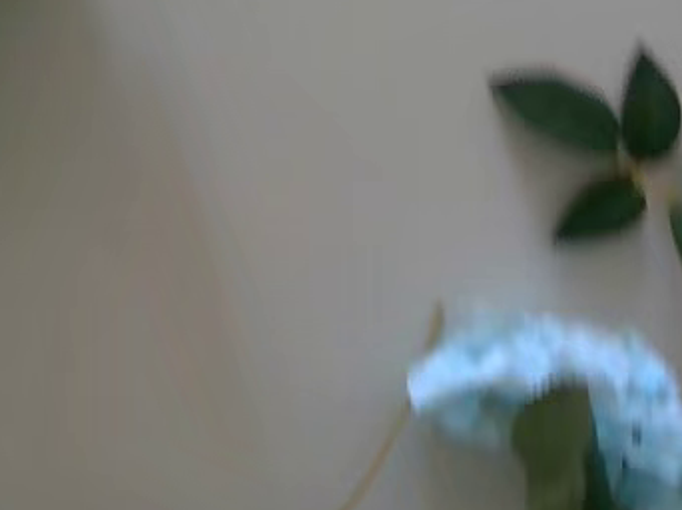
Which side of the photo, top or bottom, should a crop start from so that the blue flower at <655, 457> disappears before the serrated leaf at <651, 108>? -> Bottom.
Suppose the serrated leaf at <651, 108> gets flicked horizontally so it crosses the whole picture before leaving. Does it go left or right? -> Left.
Say someone nudges the blue flower at <655, 457> straight toward the middle of the picture. Would it slide left or right? -> Left.
